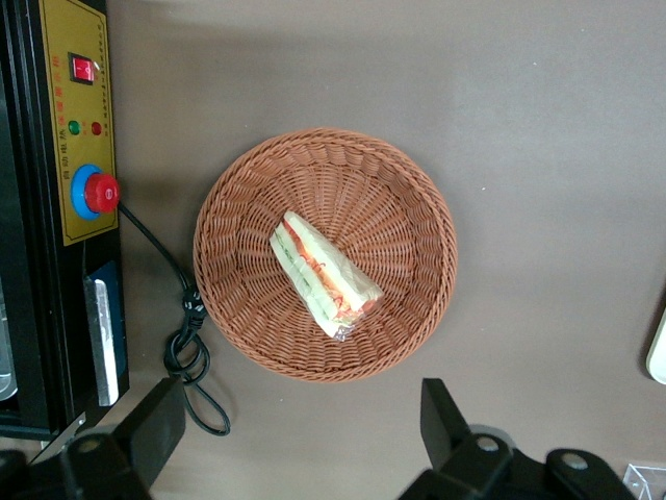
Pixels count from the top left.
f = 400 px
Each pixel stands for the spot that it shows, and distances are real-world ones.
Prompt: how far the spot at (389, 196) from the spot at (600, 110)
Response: 24.9 cm

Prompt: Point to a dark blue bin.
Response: dark blue bin not visible

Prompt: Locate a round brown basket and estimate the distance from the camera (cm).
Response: (410, 198), 45.1 cm

